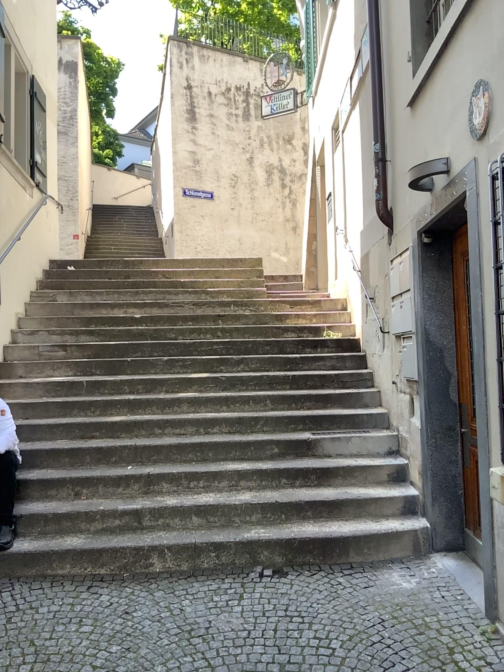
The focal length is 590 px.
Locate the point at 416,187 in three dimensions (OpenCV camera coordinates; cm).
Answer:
(109, -99, 395)

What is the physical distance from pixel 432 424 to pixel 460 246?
1.21 meters

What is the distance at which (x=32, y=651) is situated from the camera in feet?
9.32

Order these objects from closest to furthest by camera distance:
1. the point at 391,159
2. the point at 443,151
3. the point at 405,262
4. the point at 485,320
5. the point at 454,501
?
1. the point at 485,320
2. the point at 443,151
3. the point at 454,501
4. the point at 405,262
5. the point at 391,159

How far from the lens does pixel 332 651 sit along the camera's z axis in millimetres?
2758

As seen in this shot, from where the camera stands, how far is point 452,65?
321 centimetres

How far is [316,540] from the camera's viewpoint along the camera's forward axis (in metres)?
3.84

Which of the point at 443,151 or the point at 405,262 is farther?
the point at 405,262

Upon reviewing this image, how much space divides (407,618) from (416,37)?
3.61 metres

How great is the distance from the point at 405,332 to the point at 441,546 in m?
1.55

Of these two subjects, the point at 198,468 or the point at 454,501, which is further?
the point at 198,468

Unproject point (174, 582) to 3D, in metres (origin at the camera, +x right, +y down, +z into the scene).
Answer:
(-0.47, 1.49, 3.57)

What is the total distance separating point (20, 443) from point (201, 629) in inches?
95.3

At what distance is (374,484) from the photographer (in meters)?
4.32

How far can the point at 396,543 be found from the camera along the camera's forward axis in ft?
12.8

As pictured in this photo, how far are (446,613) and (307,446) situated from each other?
1928mm

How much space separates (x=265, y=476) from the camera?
451 centimetres

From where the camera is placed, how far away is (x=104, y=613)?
3.21 meters

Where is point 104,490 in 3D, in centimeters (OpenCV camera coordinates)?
(-107, 113, 433)

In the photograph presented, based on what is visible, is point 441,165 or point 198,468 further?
point 198,468

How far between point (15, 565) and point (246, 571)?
55.7 inches

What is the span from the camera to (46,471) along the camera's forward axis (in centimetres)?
447

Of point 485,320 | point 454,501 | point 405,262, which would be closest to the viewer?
point 485,320
